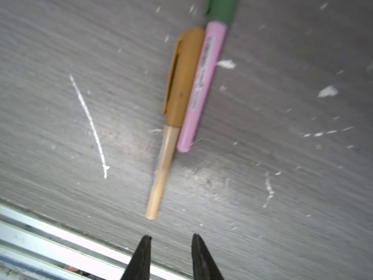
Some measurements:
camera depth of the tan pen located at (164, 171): 131 mm
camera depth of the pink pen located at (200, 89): 115 mm
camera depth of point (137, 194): 147 mm
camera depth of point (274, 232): 160 mm
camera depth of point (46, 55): 116 mm
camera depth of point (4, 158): 135 mm
